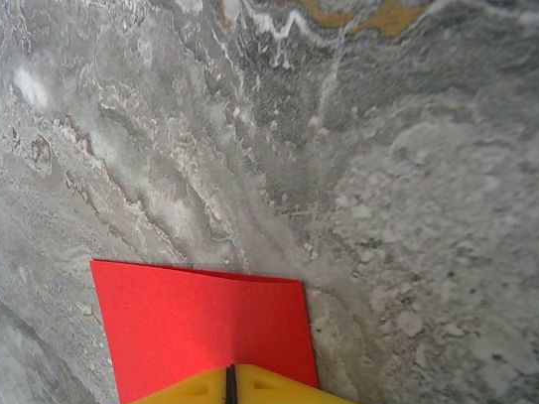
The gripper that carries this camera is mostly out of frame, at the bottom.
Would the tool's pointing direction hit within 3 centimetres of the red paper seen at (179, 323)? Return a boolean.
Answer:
True
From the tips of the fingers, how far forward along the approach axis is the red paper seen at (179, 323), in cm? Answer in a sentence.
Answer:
Along where the gripper points, the separation between its tips and the red paper seen at (179, 323) is 1.8 centimetres.
